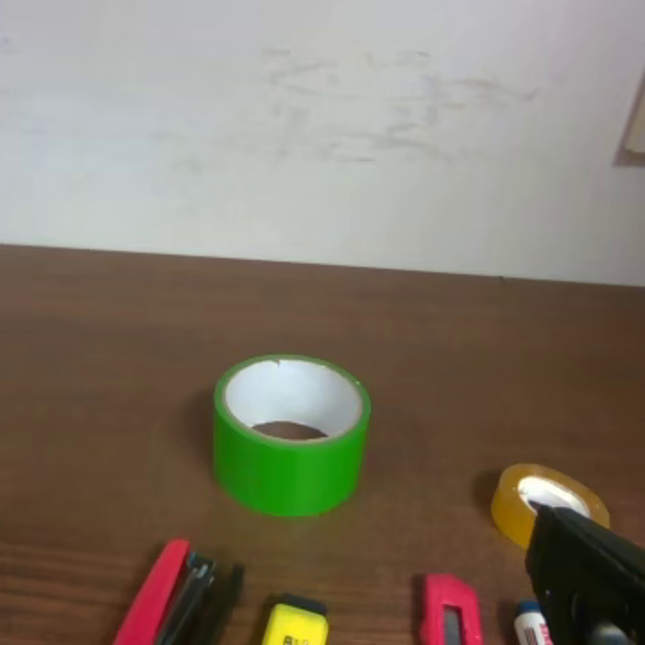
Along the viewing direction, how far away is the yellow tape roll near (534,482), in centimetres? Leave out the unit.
32.7
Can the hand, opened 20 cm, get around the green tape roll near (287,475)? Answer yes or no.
yes
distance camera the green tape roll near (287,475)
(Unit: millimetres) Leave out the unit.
303
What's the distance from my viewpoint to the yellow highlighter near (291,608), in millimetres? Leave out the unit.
256
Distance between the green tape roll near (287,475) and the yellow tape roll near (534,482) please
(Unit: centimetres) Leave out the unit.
14.4
